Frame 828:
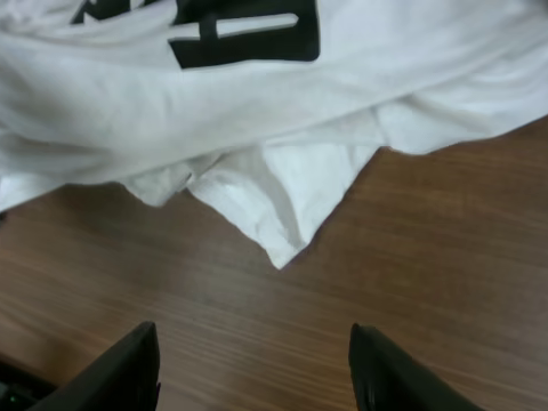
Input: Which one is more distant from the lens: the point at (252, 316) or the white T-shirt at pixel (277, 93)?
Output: The point at (252, 316).
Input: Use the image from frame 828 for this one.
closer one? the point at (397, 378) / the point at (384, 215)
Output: The point at (397, 378).
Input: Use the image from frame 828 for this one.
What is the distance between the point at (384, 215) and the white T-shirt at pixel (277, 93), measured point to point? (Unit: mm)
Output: 105 mm.
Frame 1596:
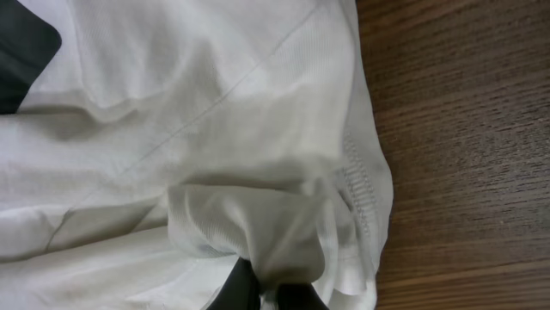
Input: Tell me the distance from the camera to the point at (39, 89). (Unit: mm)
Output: 124 mm.
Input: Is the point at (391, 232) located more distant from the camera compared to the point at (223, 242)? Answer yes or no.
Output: Yes.
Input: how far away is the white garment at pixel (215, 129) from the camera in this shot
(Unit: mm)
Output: 106 mm.
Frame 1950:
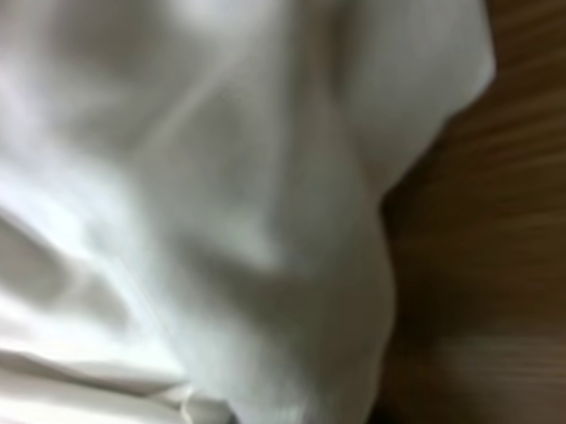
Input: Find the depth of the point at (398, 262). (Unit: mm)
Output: 91 mm.
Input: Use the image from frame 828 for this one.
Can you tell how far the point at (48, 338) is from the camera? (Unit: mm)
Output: 458 mm.
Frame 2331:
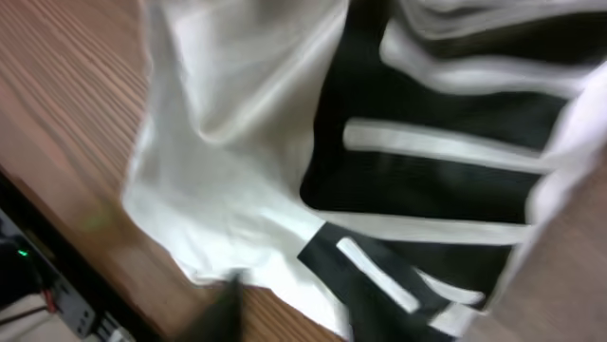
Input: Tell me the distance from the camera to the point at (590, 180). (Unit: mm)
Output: 137 mm.
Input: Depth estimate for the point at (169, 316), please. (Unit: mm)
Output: 300 mm.
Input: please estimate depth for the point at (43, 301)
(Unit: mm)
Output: 319 mm.
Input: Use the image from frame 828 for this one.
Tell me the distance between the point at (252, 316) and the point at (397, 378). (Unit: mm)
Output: 263 mm.
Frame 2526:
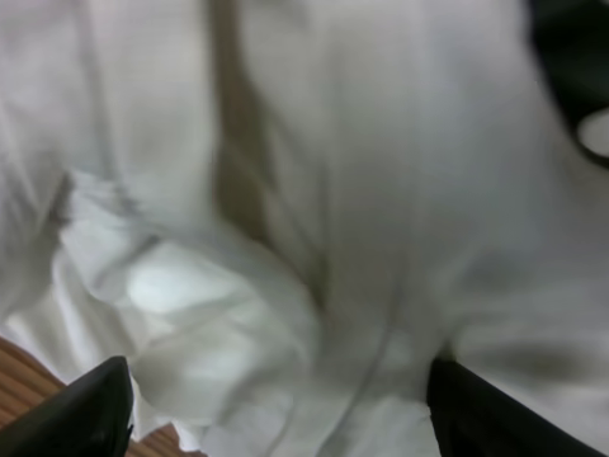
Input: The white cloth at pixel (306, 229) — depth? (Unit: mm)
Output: 104 mm.
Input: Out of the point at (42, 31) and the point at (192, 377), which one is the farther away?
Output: The point at (192, 377).
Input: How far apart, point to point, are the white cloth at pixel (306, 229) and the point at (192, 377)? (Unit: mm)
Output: 54 mm.
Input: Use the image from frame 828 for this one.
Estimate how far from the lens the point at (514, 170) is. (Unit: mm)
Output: 209 mm.
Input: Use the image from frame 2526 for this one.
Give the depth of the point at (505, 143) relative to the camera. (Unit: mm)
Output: 95 mm.
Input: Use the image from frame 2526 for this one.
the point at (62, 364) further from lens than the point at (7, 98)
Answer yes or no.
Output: Yes.
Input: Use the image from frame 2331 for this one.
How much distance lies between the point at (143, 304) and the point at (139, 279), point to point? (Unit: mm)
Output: 30 mm.
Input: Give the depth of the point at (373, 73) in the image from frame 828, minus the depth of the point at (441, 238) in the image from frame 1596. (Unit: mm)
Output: 78 mm.
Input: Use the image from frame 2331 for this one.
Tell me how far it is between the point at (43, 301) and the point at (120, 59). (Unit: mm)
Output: 272 mm.
